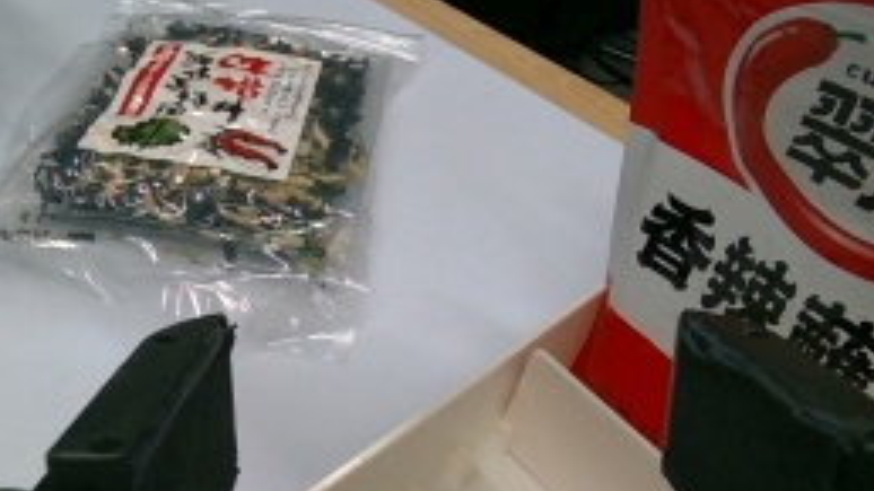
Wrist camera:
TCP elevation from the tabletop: 15.9 cm
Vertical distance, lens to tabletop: 24.6 cm
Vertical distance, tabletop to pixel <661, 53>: 14.6 cm
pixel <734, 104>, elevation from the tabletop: 14.7 cm
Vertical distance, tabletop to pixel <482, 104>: 0.0 cm
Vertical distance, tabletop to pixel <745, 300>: 10.3 cm
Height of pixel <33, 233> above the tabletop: 1.6 cm
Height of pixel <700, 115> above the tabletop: 13.8 cm
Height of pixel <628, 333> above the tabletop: 6.1 cm
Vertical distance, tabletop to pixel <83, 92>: 1.7 cm
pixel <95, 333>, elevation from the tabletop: 0.0 cm
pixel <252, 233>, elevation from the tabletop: 1.7 cm
